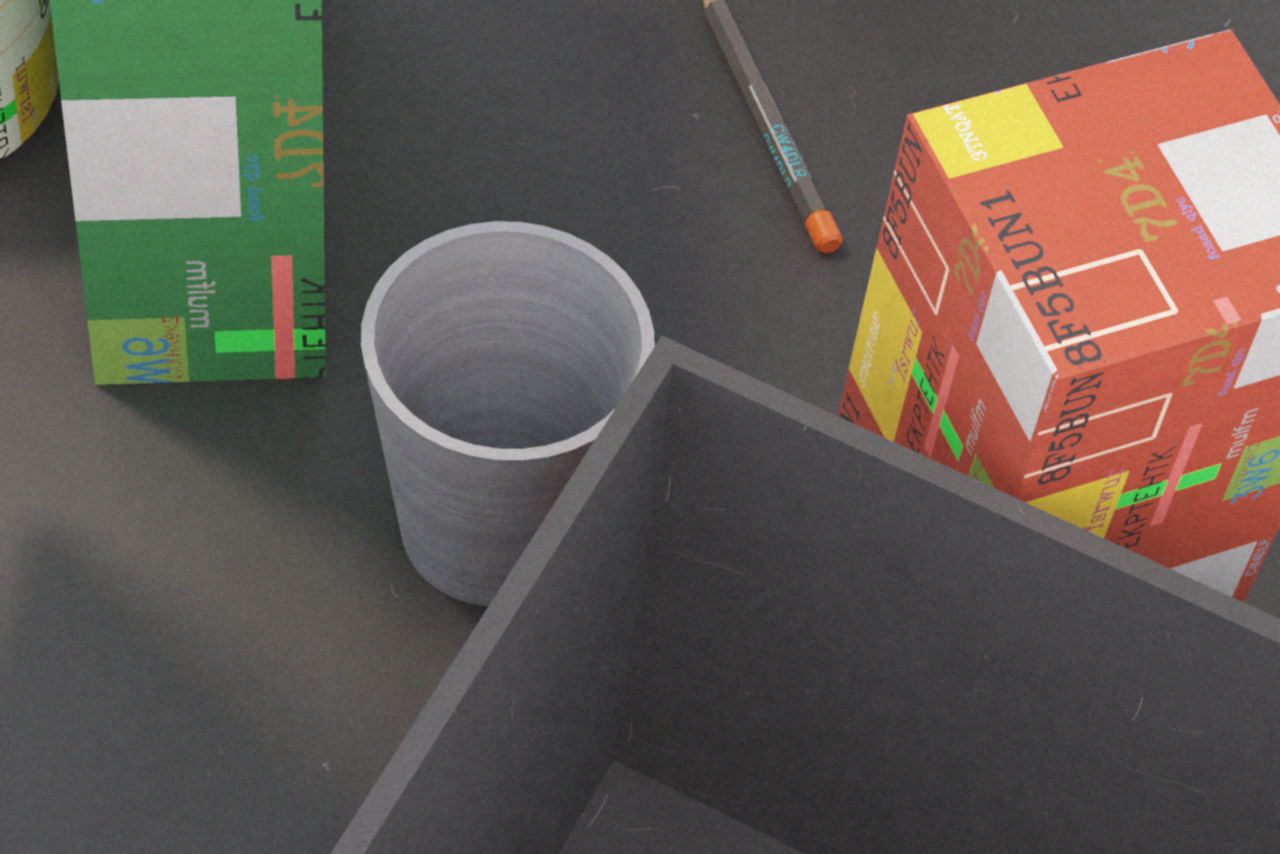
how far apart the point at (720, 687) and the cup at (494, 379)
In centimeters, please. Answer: 11.9 cm
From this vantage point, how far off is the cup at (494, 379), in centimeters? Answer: 78.1 cm
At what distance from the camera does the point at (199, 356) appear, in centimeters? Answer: 80.0 cm
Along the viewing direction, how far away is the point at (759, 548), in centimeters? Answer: 65.2 cm
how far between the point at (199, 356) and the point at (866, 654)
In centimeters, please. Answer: 22.2 cm
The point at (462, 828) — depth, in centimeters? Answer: 62.1 cm
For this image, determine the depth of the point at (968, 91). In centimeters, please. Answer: 88.6 cm
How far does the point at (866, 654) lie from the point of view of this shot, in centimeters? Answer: 66.3 cm
